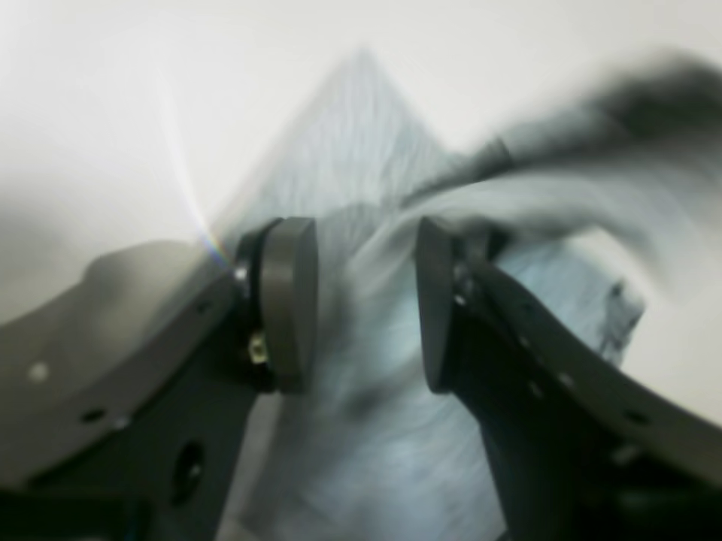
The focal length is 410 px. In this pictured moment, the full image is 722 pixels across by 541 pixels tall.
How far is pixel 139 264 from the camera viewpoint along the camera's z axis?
150 millimetres

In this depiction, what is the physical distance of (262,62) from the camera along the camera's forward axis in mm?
166

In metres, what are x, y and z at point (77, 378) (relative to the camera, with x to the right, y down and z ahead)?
(-0.089, 0.034, 0.136)

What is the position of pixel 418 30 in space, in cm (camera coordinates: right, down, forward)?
(2.8, -11.6, 19.6)

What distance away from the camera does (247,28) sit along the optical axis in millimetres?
163

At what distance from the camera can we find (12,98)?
0.443 feet

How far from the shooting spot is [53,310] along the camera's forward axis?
0.462 ft

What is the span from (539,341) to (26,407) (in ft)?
0.485

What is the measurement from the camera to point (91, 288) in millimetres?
145

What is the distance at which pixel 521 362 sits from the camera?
6.6 centimetres

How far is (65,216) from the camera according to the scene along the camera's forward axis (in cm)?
14.2

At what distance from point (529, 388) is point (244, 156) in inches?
5.44

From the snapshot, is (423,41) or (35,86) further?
(423,41)

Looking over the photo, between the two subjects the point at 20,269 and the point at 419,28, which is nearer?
the point at 20,269

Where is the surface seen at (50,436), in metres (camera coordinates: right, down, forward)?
(-0.038, 0.021, 0.053)

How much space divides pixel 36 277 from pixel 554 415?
6.14 inches

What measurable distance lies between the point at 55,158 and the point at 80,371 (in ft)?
0.228

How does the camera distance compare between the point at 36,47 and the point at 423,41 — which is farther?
the point at 423,41

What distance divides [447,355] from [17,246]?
0.138 metres

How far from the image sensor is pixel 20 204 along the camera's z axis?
137 millimetres

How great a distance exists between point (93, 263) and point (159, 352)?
0.092 meters
